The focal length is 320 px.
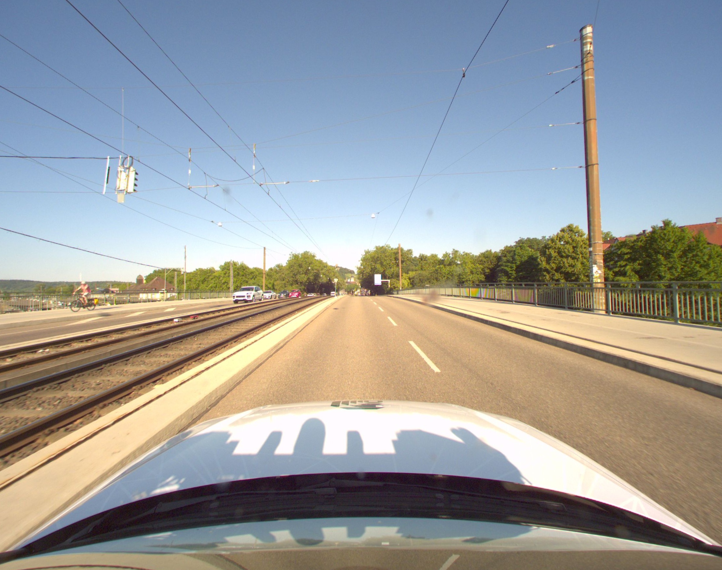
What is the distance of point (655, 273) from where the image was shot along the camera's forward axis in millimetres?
33959

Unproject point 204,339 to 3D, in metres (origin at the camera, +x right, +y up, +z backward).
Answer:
(-4.34, -1.49, -8.69)

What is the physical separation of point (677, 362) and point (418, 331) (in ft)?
18.2

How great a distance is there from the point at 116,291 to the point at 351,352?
92.3 ft

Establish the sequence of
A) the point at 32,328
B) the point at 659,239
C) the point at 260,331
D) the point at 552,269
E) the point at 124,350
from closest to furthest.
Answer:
the point at 124,350, the point at 260,331, the point at 32,328, the point at 659,239, the point at 552,269

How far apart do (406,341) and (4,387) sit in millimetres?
7394

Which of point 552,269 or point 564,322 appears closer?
point 564,322

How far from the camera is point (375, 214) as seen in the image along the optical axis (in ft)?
93.5

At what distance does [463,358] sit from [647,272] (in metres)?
41.6

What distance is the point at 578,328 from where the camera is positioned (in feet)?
28.9

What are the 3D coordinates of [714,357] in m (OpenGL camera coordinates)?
(5.87, -1.19, -5.45)

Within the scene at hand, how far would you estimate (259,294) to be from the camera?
108ft

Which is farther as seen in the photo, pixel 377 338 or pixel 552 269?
pixel 552 269

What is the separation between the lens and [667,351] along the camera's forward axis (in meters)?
5.90

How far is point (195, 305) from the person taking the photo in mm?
30043

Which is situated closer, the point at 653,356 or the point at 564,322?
the point at 653,356

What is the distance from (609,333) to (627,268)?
113 feet

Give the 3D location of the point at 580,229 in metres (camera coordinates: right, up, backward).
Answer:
(35.04, 8.84, -51.65)

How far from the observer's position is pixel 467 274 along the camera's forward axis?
76029mm

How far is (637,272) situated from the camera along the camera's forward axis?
33248 millimetres

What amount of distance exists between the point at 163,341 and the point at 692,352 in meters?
11.5

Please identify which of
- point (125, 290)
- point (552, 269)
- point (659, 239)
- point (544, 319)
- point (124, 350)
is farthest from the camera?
point (552, 269)

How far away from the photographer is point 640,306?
10700mm
